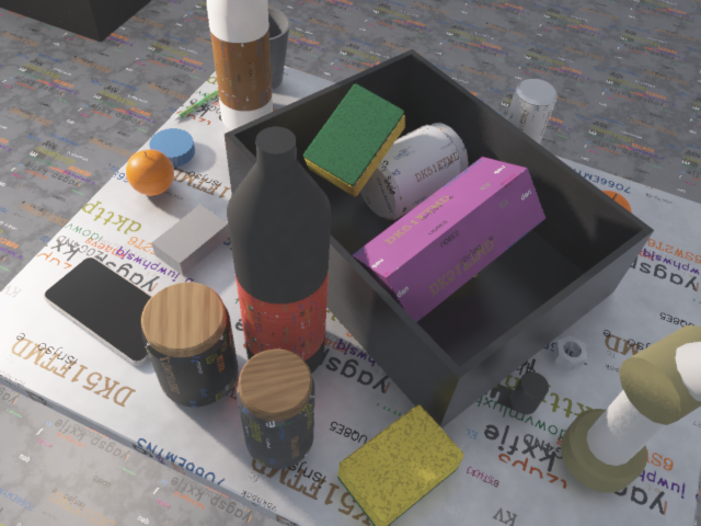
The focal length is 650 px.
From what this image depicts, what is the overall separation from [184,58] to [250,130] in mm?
1858

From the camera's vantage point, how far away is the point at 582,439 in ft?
2.14

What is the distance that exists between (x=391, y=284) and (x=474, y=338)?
160mm

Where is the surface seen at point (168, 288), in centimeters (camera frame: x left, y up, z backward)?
(17.7, -2.5, -63.3)

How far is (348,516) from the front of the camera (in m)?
0.63

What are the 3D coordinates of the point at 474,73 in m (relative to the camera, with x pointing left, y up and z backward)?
(-0.478, 0.727, -2.504)

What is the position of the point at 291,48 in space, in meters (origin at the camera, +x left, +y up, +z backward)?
(0.228, 0.834, -2.536)

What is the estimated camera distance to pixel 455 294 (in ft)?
2.59

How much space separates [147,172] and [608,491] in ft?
2.10

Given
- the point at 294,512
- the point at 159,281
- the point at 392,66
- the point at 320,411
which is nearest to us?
the point at 294,512

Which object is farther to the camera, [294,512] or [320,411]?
[320,411]

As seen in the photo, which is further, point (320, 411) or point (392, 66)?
point (392, 66)

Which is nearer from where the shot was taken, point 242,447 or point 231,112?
point 242,447

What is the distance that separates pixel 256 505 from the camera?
0.64m

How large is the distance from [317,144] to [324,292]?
22.3 cm

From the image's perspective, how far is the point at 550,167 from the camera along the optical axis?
30.74 inches

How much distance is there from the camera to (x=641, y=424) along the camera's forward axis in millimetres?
567

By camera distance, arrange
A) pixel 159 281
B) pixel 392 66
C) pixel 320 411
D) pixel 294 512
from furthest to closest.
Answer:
pixel 392 66
pixel 159 281
pixel 320 411
pixel 294 512

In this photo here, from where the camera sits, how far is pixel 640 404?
0.54 m

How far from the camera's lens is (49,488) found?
4.853 feet

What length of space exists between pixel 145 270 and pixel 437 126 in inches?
16.23

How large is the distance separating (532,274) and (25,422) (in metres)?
1.31

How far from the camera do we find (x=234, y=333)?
74.3 centimetres
